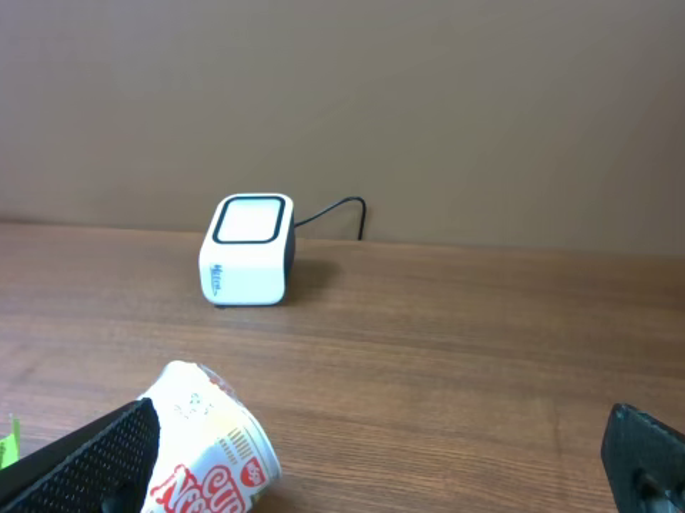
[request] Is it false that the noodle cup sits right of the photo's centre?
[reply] yes
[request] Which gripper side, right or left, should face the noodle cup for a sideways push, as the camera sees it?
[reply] left
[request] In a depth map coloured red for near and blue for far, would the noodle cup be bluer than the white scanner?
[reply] no
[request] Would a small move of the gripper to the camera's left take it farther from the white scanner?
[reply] no
